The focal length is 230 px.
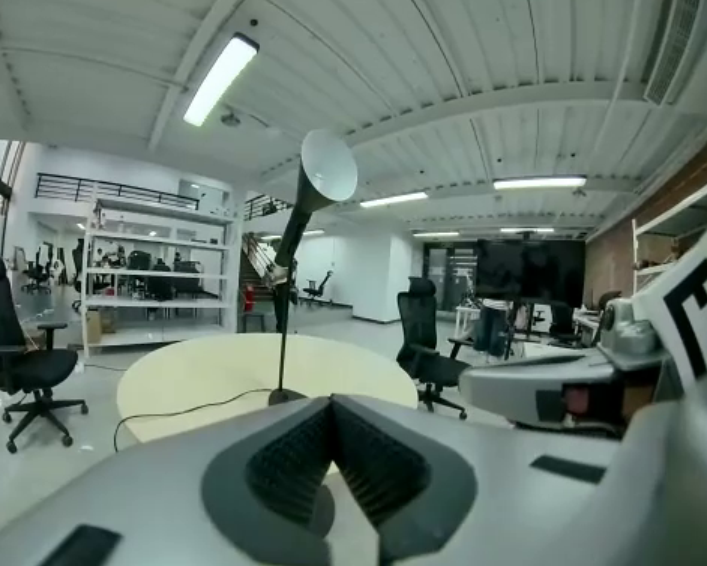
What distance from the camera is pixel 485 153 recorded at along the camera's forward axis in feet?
9.181

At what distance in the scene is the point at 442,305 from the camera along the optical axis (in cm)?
566.6

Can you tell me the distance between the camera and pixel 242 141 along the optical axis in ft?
9.109

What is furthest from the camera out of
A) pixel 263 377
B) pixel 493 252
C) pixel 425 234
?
pixel 425 234

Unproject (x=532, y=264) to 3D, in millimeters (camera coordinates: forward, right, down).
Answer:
(2362, 2124, -212)

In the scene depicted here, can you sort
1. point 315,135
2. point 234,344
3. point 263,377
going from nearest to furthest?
1. point 315,135
2. point 263,377
3. point 234,344

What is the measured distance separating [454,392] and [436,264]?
379.7 cm

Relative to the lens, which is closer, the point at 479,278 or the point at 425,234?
the point at 479,278

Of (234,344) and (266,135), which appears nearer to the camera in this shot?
(234,344)

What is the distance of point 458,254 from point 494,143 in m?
3.160

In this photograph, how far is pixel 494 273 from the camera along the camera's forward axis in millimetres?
2638

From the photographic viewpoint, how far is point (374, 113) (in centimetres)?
225.7

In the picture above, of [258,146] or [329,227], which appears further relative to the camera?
[329,227]

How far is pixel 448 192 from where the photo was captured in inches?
161.86

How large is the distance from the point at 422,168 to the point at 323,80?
2.273 metres

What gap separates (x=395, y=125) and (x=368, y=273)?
4005 mm

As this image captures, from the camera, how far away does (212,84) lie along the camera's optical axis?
128.4cm

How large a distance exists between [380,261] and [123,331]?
5.384 metres

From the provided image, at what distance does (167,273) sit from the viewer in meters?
2.452

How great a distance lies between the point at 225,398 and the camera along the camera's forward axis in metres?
0.545

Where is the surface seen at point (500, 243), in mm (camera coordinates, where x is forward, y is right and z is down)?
(2573, 1823, -478)

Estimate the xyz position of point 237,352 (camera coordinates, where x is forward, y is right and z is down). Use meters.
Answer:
(0.924, -0.518, 0.315)

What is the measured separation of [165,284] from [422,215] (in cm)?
565.6
